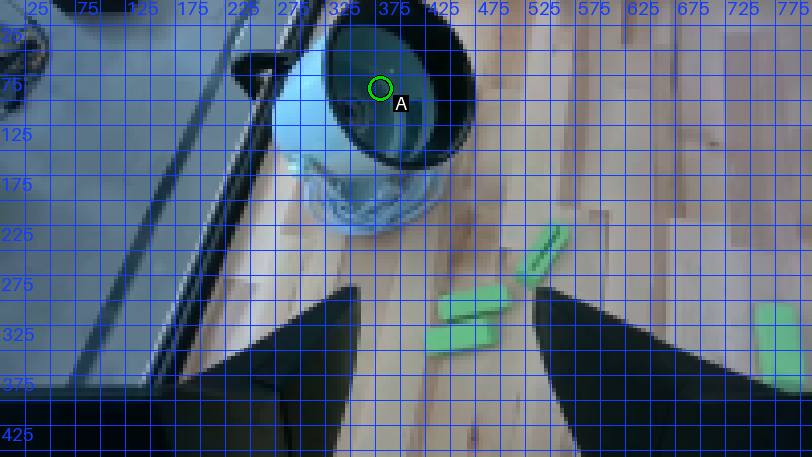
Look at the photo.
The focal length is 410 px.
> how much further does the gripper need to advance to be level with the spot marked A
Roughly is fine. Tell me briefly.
Still 11 in.
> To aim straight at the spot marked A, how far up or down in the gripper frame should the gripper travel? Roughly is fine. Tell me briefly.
2 in up.
